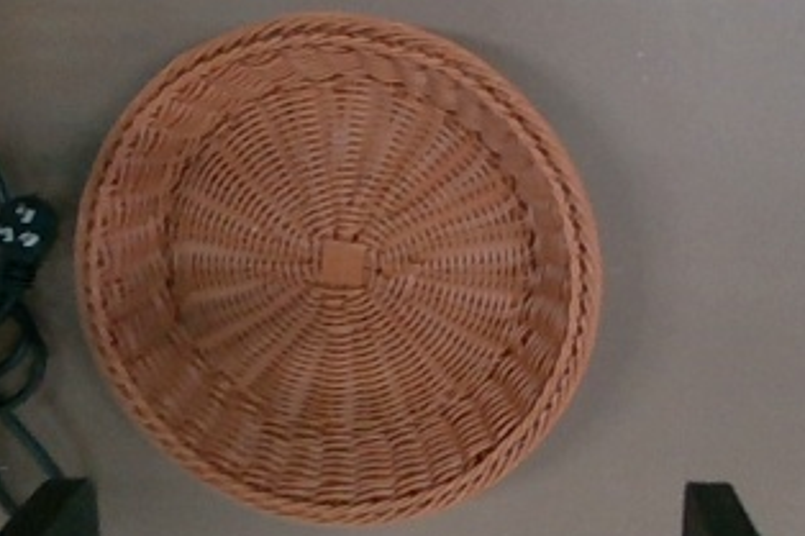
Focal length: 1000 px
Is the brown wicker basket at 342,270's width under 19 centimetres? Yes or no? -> no
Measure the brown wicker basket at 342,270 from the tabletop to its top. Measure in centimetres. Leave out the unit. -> 6.0
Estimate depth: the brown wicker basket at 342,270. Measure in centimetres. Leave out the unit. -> 58.7
